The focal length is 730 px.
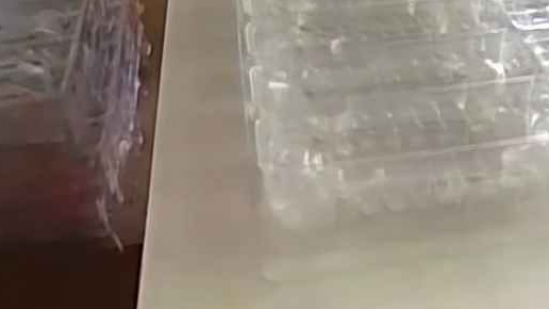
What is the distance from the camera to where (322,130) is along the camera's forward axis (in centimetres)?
43.3

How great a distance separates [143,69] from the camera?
1.03 m

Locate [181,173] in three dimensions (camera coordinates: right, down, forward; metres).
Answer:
(-0.059, 0.012, 0.485)

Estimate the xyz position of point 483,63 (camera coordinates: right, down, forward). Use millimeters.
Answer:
(140, -61, 476)

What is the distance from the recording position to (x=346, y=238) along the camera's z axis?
409 mm

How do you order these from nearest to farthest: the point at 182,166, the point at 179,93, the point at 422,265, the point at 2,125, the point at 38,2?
the point at 422,265 < the point at 182,166 < the point at 179,93 < the point at 2,125 < the point at 38,2

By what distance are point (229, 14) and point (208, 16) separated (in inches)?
0.99

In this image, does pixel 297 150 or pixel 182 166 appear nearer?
pixel 297 150

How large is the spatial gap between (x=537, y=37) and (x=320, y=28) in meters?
0.16

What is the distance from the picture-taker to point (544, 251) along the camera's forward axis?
0.39m

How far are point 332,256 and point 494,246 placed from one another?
9.1 centimetres

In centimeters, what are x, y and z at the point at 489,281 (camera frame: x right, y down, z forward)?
(11.6, 6.9, 38.6)

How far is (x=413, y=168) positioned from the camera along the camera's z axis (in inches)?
15.91

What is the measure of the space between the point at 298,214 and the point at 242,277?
4.6 cm

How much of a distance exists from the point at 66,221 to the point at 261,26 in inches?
13.42

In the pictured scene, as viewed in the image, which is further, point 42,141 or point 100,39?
point 100,39

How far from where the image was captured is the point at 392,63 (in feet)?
1.57

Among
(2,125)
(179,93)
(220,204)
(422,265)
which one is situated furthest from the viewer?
(2,125)

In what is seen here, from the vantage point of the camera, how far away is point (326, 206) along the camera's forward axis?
41.1cm

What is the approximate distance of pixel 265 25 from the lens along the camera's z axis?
51.3 centimetres

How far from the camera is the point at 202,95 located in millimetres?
544

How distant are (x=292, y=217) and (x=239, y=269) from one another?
40mm

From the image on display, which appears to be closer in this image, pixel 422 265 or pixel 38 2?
pixel 422 265
